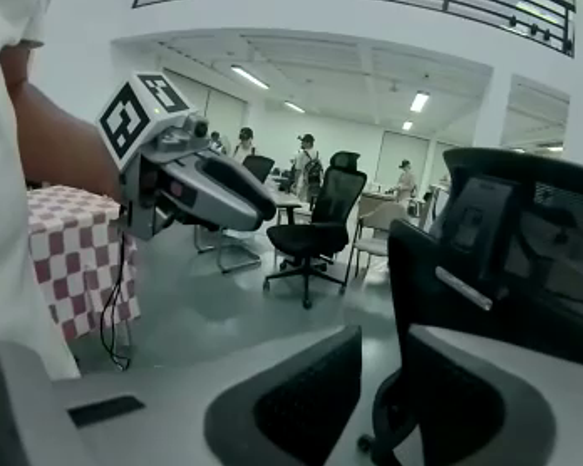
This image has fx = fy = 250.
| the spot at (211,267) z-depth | 2.39 m |
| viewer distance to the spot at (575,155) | 1.29 m |
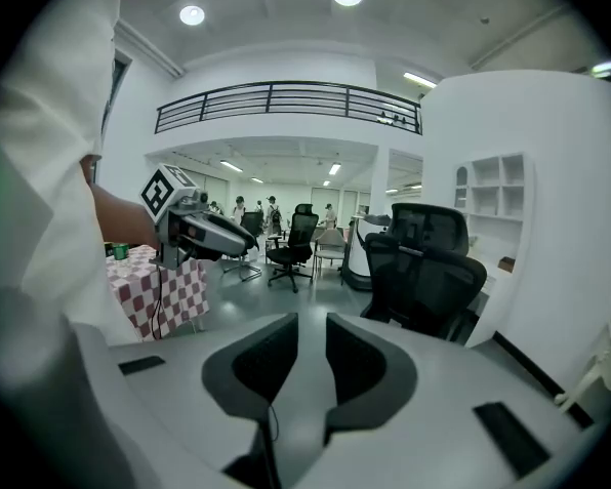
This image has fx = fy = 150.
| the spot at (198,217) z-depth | 0.20 m |
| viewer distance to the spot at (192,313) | 1.01 m |
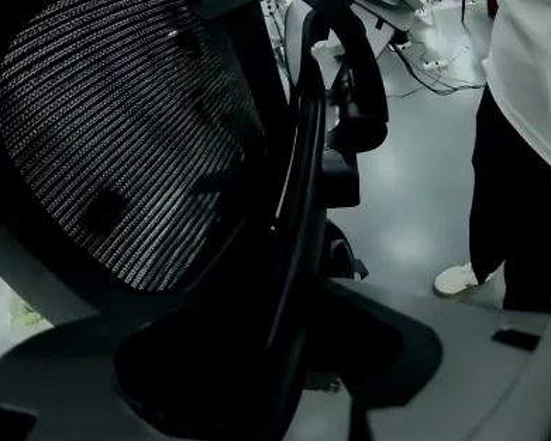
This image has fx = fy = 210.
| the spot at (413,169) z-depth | 1.14 m |
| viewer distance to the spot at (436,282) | 0.81 m |
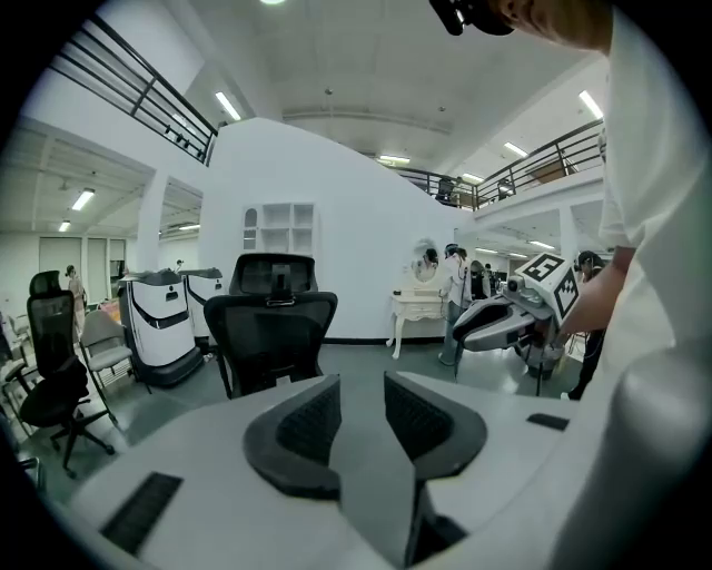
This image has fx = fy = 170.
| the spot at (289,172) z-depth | 2.02 m |
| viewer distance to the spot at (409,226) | 2.25 m |
